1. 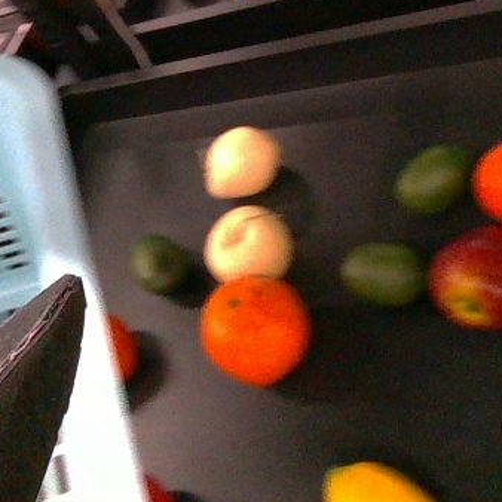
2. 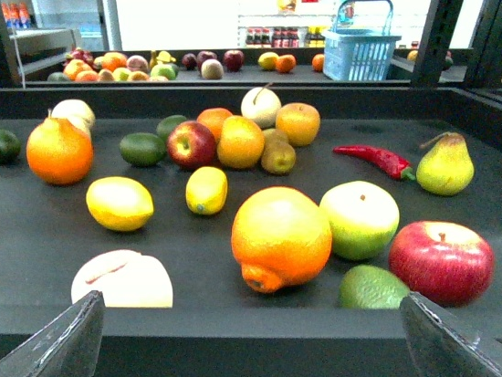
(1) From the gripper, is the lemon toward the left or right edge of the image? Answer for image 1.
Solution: right
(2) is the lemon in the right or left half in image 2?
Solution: left
